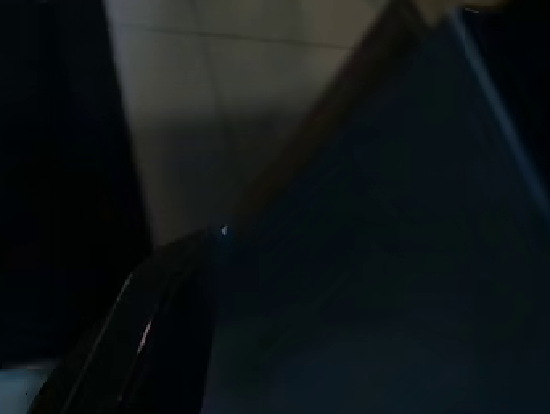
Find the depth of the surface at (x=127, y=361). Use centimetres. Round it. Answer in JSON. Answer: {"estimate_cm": 8}
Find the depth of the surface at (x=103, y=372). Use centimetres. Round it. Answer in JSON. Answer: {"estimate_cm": 8}
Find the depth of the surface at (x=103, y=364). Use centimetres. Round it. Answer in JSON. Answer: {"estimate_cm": 8}
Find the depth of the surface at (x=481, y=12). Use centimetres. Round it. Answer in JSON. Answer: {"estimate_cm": 20}
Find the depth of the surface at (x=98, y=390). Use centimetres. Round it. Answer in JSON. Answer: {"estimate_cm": 8}
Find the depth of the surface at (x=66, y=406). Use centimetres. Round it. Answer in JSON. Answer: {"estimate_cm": 7}
